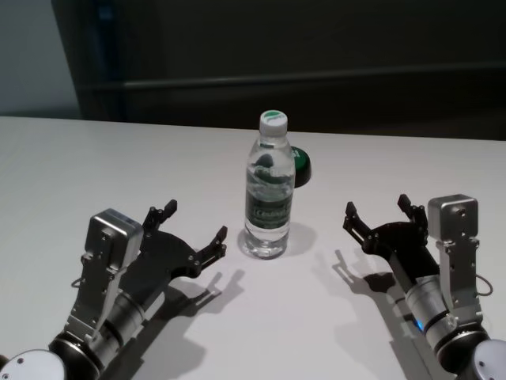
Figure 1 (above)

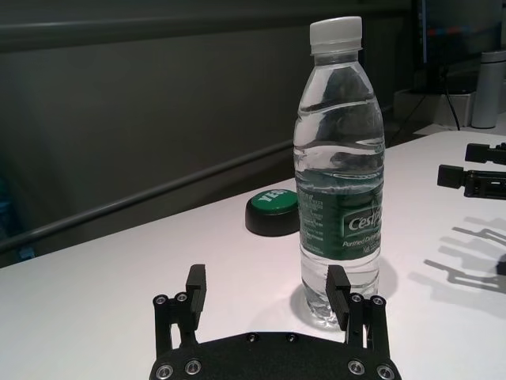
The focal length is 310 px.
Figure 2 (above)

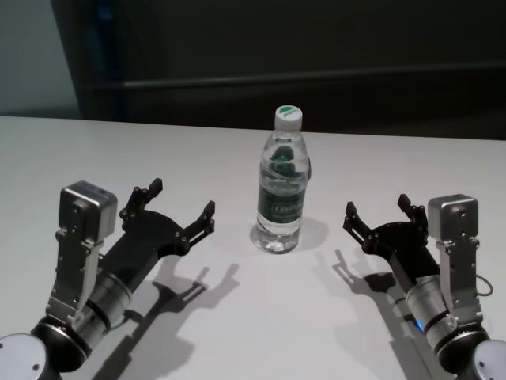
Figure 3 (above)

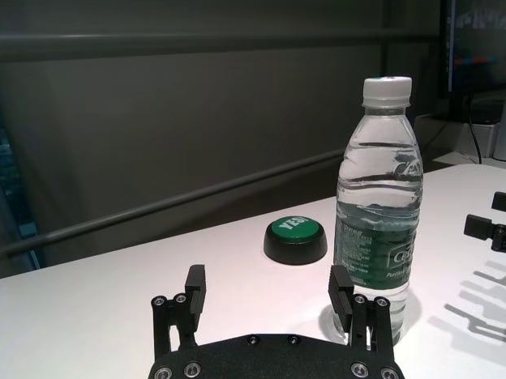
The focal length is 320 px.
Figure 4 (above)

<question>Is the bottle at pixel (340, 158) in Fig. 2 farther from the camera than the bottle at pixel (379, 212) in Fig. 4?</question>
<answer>No.</answer>
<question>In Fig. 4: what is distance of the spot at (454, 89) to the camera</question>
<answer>About 36.9 in.</answer>
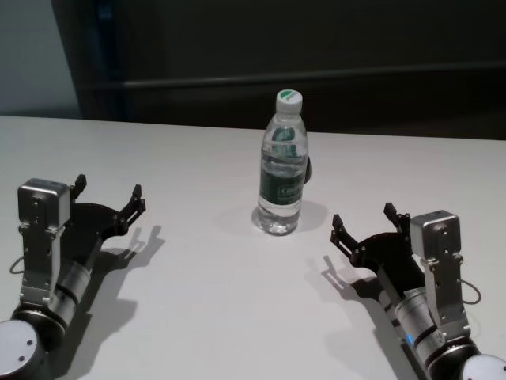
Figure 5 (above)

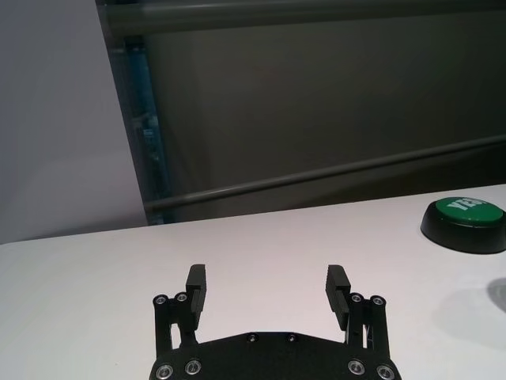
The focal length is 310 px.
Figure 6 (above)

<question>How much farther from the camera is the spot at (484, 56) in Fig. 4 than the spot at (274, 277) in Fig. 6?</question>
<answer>27.0 in.</answer>
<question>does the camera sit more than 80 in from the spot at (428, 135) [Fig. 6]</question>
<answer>No.</answer>
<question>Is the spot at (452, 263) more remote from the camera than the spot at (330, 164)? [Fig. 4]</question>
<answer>No.</answer>
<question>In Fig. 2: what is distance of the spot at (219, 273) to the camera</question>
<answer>About 13.6 in.</answer>
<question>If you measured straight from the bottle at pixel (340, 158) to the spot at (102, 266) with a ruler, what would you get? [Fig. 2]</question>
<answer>About 13.0 in.</answer>
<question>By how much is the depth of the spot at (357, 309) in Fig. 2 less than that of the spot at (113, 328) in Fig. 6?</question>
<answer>5.4 in.</answer>
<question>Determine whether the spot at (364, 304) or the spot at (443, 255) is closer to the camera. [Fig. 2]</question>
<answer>The spot at (364, 304).</answer>
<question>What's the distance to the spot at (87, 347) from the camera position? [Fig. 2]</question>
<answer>About 10.8 in.</answer>
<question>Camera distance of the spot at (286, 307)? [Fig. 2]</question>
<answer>About 11.3 in.</answer>
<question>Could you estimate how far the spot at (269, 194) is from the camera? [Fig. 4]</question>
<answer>About 45.9 in.</answer>
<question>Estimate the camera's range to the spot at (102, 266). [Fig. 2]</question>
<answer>About 15.4 in.</answer>
